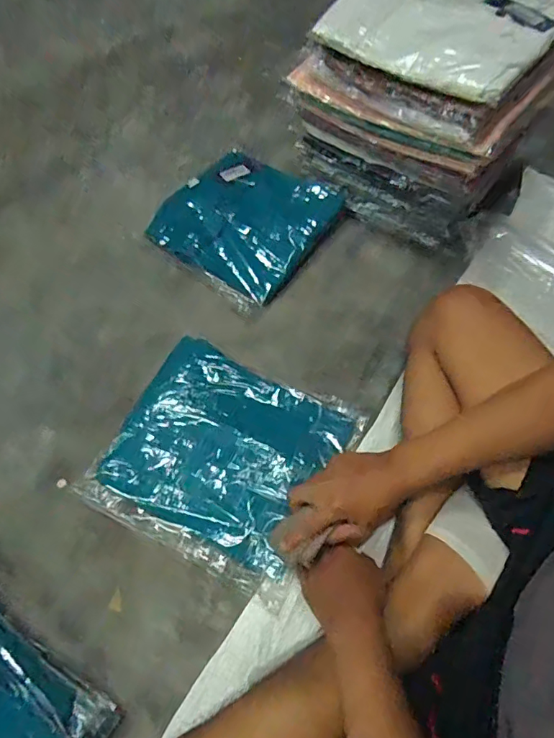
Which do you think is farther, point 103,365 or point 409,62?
point 103,365

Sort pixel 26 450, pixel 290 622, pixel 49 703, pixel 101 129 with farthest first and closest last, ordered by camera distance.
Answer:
pixel 101 129
pixel 26 450
pixel 290 622
pixel 49 703

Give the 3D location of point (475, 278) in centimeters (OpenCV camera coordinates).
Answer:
(31.0, -14.2, 73.6)

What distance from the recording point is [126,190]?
0.850 meters

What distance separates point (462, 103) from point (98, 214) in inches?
23.90

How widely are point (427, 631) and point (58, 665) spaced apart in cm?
39.7

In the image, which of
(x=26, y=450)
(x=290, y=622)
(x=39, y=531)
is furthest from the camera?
(x=26, y=450)

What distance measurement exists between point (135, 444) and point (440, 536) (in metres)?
0.395

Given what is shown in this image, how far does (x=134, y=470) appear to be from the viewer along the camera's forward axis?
2.043ft

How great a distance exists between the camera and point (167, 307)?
0.749 meters

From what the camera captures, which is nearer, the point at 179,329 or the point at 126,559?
the point at 126,559

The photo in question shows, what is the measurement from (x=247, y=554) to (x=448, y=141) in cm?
58.5

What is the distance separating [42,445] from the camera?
674 mm

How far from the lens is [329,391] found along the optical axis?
67.7 centimetres

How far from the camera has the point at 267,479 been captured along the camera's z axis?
612mm

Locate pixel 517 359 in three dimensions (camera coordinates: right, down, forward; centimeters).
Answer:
(28.1, -1.1, 55.1)

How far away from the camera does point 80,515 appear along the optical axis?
622 mm

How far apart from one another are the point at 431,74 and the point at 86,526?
721 mm

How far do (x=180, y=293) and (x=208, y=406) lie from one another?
8.33 inches

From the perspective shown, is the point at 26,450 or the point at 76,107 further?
the point at 76,107

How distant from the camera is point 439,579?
48.1 cm

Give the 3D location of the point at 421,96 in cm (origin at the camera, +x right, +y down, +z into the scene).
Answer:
(18.5, -34.7, 60.0)

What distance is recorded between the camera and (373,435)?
64.7 cm
